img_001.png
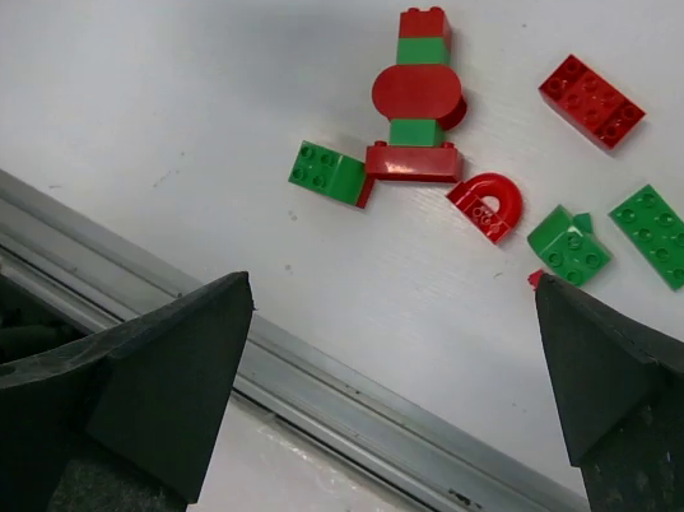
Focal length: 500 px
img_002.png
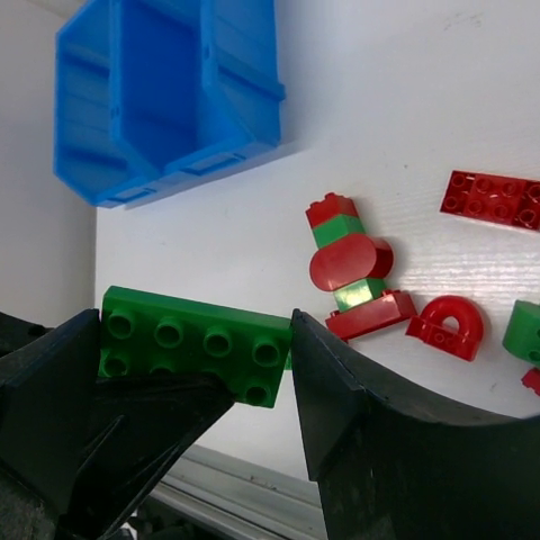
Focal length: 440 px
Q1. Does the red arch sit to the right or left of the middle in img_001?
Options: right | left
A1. right

